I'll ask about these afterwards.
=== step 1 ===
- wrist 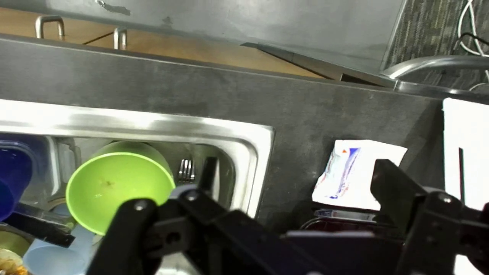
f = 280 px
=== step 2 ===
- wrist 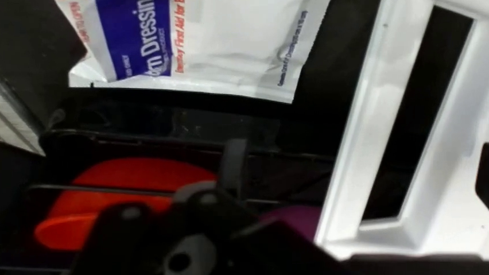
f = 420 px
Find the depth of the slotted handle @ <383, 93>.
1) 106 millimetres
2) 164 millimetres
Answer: 2)
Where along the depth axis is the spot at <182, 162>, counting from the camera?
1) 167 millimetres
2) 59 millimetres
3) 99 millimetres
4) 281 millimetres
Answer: 4)
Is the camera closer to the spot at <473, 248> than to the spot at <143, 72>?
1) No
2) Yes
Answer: 2)
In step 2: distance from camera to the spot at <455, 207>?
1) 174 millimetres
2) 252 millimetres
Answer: 1)
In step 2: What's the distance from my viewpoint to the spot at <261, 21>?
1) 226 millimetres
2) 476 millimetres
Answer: 1)
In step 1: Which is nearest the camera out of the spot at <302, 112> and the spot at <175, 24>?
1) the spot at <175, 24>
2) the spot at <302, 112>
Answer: 2)
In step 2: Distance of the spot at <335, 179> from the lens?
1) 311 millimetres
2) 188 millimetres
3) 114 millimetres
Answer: 2)
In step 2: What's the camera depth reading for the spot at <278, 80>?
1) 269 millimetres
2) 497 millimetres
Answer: 1)
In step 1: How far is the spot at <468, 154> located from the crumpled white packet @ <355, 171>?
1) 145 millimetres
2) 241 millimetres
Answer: 1)
